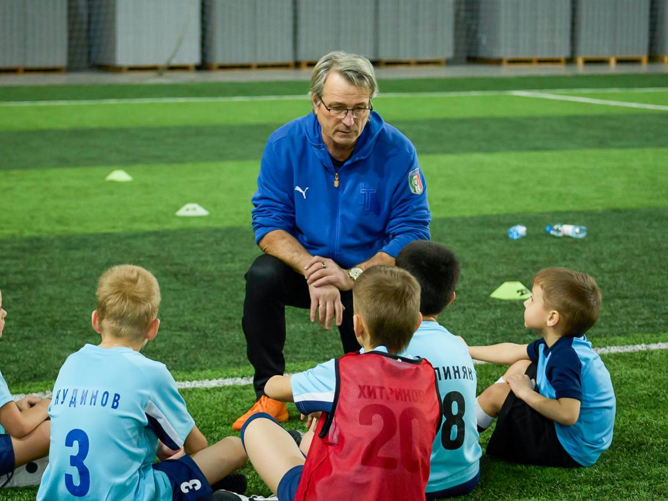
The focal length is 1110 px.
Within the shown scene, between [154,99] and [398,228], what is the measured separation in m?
14.2

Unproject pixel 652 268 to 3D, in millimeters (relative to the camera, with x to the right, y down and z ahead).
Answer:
(2037, 117, 7118)

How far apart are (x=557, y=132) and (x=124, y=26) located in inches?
461

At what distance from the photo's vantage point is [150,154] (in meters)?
12.4

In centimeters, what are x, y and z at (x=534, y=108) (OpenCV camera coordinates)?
(310, -220, 1714)

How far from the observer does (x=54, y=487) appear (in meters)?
3.39

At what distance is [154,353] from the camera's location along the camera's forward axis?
541 centimetres

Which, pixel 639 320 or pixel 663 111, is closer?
pixel 639 320

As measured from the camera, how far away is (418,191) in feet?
15.6

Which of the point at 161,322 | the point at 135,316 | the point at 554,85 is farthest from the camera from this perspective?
the point at 554,85

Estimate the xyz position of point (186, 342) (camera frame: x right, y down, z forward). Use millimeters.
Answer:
(-748, 467, 5599)

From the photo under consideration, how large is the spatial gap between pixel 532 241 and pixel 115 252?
9.72ft

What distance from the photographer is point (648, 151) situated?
41.3ft

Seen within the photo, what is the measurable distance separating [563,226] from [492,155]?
14.7 ft

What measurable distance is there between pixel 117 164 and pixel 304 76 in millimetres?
11746

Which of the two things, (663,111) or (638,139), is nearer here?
(638,139)

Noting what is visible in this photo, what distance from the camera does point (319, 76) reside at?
4.54m

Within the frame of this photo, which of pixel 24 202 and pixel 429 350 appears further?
pixel 24 202

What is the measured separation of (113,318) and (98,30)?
21716 millimetres

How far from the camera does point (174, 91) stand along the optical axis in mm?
19768

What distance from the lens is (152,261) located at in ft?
24.2

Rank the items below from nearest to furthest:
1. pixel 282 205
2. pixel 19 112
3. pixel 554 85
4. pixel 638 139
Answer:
pixel 282 205, pixel 638 139, pixel 19 112, pixel 554 85

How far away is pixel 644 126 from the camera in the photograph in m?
14.7
